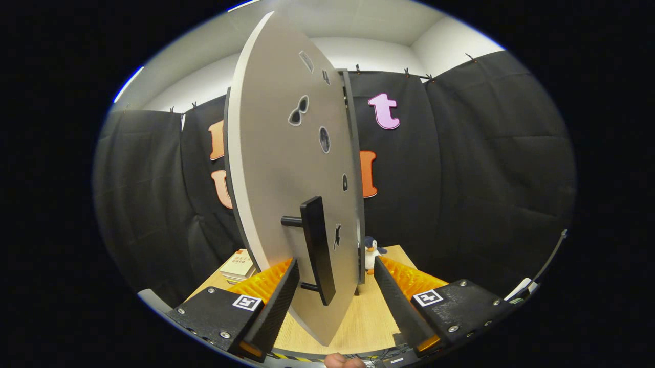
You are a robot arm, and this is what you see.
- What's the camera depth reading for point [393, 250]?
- 874 mm from the camera.
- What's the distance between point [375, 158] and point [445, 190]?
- It comes to 523 mm.
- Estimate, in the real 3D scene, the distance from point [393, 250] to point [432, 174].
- roughly 575 mm
